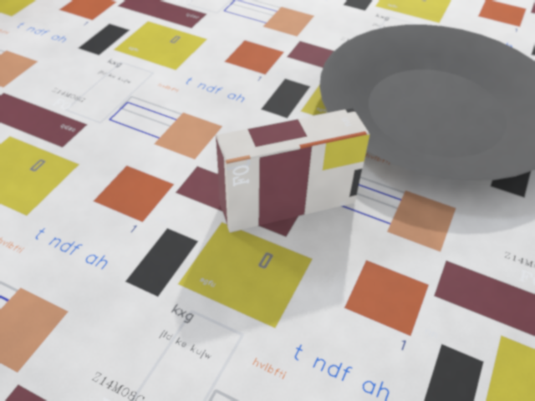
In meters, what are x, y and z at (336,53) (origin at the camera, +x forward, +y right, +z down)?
(0.455, 0.056, -0.120)

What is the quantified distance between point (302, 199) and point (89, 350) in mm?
154

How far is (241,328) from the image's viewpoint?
31.4cm

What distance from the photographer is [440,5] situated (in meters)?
0.552

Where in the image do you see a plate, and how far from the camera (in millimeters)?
(438,99), 447 millimeters

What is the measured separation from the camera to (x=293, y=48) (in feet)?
1.631

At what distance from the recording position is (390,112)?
1.429 ft

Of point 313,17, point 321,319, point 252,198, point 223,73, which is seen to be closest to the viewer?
point 321,319

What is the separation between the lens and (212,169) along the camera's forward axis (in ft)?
1.300

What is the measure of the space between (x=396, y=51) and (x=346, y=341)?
273 millimetres

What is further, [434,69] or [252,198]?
[434,69]

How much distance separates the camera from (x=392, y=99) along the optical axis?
17.55 inches

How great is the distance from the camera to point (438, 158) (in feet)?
1.313

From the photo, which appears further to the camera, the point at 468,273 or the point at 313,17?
the point at 313,17

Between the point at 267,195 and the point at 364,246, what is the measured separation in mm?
70

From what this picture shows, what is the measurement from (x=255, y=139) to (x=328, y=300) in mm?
104

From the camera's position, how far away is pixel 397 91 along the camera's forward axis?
0.453 m

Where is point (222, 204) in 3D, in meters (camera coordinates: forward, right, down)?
(0.361, -0.029, 0.002)
